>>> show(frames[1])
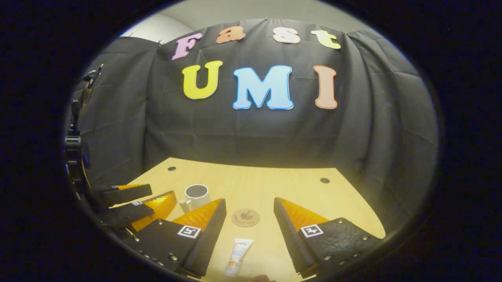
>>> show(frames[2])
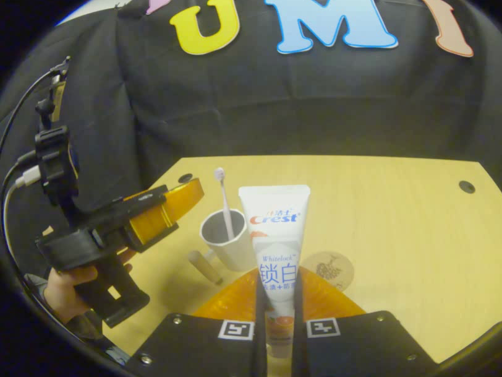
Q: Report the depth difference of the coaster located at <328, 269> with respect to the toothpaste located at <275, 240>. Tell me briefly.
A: Estimated 7.0 inches.
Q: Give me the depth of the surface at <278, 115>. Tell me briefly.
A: 25.4 inches from the camera.
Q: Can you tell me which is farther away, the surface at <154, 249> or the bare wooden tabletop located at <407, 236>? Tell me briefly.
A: Farther: the surface at <154, 249>
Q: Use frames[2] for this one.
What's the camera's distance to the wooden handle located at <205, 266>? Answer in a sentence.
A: The depth is 10.6 inches.
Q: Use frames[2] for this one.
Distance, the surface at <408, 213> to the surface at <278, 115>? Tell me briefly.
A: Looks like 21.2 inches.
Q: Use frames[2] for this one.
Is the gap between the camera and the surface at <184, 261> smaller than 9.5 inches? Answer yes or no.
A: No.
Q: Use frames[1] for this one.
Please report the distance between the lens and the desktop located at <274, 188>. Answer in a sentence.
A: The camera is 20.6 inches from the desktop located at <274, 188>.
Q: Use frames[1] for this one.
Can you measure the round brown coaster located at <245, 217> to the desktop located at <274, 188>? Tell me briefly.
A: roughly 8.6 inches
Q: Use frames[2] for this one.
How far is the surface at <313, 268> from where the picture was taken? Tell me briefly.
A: 11.7 inches, roughly.
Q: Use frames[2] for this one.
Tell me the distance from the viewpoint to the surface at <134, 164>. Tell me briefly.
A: Close to 37.7 inches.
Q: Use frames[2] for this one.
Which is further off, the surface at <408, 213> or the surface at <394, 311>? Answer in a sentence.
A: The surface at <408, 213> sits farther back.
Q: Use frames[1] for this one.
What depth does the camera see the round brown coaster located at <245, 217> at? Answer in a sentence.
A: The camera is 13.9 inches from the round brown coaster located at <245, 217>.
